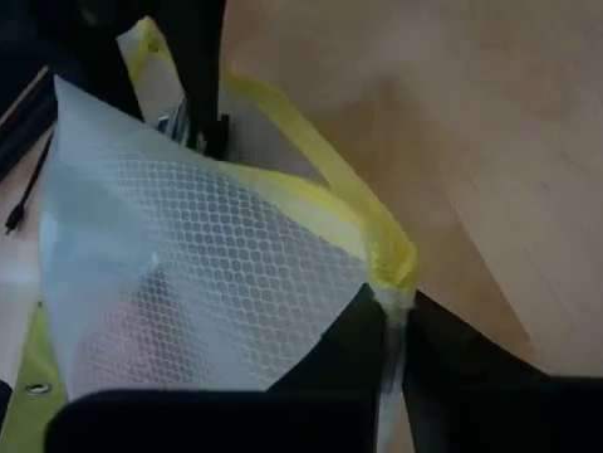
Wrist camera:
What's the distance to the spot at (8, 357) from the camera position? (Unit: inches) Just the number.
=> 15.3
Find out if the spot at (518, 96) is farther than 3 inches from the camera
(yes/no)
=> Yes
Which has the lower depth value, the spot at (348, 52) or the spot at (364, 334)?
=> spot at (364, 334)
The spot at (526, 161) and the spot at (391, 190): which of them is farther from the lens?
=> spot at (391, 190)
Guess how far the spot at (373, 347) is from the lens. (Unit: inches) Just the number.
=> 2.7
